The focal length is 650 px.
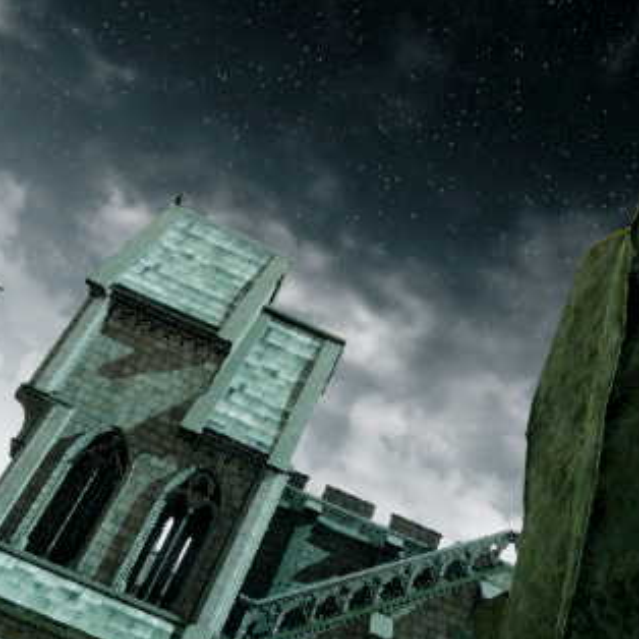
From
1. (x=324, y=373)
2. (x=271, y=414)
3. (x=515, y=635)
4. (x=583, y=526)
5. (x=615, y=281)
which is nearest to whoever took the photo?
(x=583, y=526)

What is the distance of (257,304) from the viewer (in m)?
24.7

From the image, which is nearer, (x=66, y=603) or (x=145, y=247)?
(x=66, y=603)

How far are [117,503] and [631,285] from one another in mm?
19650

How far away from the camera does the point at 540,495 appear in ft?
17.9

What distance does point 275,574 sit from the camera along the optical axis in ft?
76.3

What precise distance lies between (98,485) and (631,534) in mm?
27256

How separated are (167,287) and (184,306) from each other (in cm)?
113

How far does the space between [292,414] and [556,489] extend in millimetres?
18270

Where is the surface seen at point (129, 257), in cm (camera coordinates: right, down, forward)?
(-680, -226, 2456)

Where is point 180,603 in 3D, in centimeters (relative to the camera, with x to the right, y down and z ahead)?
(-402, 843, 1977)

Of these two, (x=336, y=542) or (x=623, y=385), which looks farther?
(x=336, y=542)

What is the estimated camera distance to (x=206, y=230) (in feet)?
89.9

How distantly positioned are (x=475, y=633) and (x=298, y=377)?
17532 mm

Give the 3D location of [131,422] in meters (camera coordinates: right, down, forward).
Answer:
(-6.03, 3.37, 21.99)

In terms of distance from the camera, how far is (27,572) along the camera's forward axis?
1944 centimetres

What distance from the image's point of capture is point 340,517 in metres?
24.4

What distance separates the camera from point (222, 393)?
22.9m

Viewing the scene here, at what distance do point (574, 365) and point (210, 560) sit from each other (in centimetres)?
1721

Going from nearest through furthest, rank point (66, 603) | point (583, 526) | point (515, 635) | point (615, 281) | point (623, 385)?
point (583, 526), point (623, 385), point (615, 281), point (515, 635), point (66, 603)

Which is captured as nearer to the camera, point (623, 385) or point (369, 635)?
point (623, 385)

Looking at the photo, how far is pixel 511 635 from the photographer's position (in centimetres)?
479

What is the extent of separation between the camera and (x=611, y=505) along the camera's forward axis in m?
3.44
